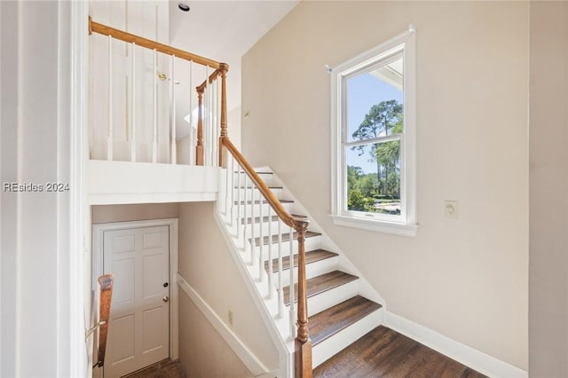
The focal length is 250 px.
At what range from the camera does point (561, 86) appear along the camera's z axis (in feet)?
1.44

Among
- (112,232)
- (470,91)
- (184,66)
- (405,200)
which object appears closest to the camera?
(470,91)

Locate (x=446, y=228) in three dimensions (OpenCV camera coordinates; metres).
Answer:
(1.21, 0.29, 1.85)

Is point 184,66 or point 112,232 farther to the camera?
point 184,66

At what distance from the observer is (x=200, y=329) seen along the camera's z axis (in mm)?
2943

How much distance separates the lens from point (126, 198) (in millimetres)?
1965

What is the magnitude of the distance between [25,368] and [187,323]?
129 inches

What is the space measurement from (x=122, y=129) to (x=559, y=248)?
3.01m

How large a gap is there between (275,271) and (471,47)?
2.23 meters

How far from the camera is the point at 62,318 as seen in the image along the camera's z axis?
527mm

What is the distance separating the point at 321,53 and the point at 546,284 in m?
2.93

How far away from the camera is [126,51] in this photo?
2469 millimetres

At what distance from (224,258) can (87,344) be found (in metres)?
1.10

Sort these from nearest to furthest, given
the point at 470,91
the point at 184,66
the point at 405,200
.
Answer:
the point at 470,91
the point at 405,200
the point at 184,66

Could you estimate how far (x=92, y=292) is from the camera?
8.37 feet

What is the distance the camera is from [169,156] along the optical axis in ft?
8.30

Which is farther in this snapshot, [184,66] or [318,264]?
[184,66]

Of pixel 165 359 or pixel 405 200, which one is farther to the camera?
pixel 165 359

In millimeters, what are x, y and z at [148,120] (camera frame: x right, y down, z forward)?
(-1407, -715, 2592)

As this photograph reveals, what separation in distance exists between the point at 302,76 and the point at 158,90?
66.0 inches

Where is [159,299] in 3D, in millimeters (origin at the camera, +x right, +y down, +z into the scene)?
(-1789, 1585, 3576)

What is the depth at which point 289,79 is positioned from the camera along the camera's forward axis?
10.9 ft

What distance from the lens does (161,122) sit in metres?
2.71
